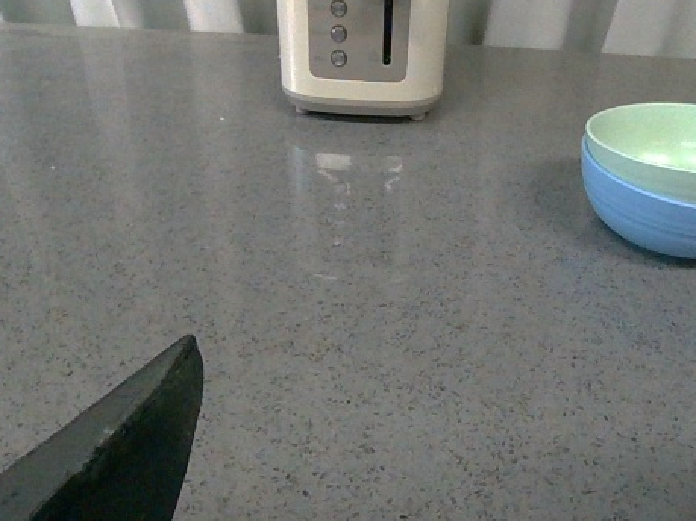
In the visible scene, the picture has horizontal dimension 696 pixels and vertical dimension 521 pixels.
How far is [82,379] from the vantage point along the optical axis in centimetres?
29.5

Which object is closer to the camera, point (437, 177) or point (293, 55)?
point (437, 177)

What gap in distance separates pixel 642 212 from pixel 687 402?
0.115 m

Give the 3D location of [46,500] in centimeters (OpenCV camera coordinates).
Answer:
(-3.2, 2.5, 6.7)

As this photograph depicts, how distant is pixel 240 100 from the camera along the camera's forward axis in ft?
2.011

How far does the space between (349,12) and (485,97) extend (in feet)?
0.678

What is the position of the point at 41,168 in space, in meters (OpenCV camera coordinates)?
(-0.238, -0.072, 0.484)

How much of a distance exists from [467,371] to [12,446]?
201 millimetres

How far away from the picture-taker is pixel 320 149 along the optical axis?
0.515 meters

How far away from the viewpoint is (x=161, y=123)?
562mm

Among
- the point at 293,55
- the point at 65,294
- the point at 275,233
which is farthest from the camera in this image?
the point at 293,55

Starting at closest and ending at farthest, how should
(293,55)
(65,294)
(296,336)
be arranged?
(296,336) < (65,294) < (293,55)

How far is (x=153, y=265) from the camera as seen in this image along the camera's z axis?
37.3 cm

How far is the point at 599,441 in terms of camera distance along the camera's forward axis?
25.8 centimetres

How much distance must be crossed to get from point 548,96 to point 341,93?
0.250 meters

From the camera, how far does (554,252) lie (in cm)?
38.2

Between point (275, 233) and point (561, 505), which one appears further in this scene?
point (275, 233)

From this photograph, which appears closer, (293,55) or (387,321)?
(387,321)

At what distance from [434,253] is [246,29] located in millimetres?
563

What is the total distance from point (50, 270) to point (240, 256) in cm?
11.0

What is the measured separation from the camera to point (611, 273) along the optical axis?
0.363 meters

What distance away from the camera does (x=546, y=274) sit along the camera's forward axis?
0.362 meters

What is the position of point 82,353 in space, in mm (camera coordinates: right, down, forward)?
(-130, 46, 310)
